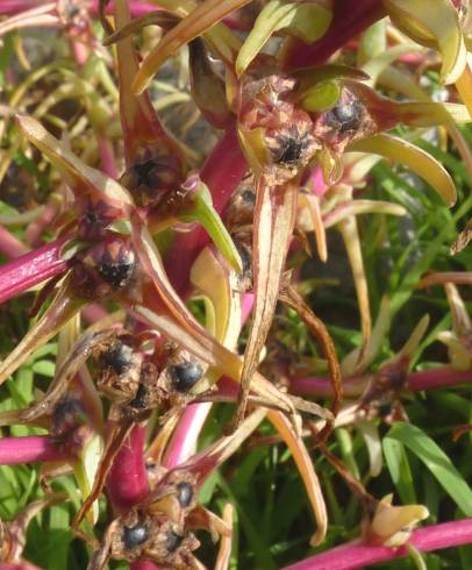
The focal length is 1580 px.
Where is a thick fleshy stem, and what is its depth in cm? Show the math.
Position in the image: (221, 191)
Opposite edges: (173, 285), (234, 126)
Apparent span = √((234 - 173)² + (285 - 126)²) = 170 px
Real span ≈ 1.2 cm
Depth = focal length · real span / apparent span = 1580 · 1.2 / 170 = 11.2 cm
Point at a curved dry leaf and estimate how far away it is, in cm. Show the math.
Position in the image: (267, 268)
Opposite edges: (237, 421), (279, 186)
Apparent span = √((279 - 237)² + (421 - 186)²) = 239 px
Real span ≈ 1.5 cm
Depth = focal length · real span / apparent span = 1580 · 1.5 / 239 = 9.9 cm
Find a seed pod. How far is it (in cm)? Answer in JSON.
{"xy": [104, 269], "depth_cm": 10.4}
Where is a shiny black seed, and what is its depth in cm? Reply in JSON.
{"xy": [118, 358], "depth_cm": 11.4}
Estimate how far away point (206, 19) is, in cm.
9.5
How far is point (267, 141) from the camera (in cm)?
10.0
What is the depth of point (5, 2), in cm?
16.4
